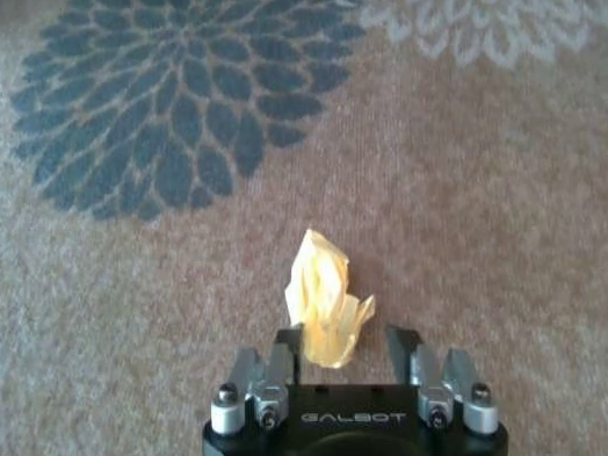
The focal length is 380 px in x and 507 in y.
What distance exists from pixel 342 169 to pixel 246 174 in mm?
85

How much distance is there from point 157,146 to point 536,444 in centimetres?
35.3

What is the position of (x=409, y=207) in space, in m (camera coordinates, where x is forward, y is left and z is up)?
(0.294, -0.083, 0.013)

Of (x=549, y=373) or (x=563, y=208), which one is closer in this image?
(x=549, y=373)

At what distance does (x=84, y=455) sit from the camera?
0.804 feet

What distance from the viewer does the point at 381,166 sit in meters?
0.319

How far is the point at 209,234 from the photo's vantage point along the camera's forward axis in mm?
312

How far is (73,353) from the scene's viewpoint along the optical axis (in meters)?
0.280

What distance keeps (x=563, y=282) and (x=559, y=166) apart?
83 mm

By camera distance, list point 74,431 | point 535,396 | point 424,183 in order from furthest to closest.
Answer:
point 424,183, point 74,431, point 535,396

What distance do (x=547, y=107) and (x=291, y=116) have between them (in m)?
0.231

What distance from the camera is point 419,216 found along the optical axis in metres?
0.289

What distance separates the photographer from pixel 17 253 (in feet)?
1.100

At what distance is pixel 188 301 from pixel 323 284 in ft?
0.381

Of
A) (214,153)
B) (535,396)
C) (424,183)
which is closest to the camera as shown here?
(535,396)

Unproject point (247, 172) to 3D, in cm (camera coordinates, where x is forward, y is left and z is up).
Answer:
(33.8, 5.0, 3.7)

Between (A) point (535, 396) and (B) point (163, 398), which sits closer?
(A) point (535, 396)

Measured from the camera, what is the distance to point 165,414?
0.249 metres

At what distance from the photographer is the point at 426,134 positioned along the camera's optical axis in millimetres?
328

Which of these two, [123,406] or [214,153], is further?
[214,153]

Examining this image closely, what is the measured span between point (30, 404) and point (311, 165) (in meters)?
0.243

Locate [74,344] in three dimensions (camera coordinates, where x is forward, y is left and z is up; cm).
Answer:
(28.4, 16.8, -6.4)

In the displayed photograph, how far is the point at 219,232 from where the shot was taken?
312 mm
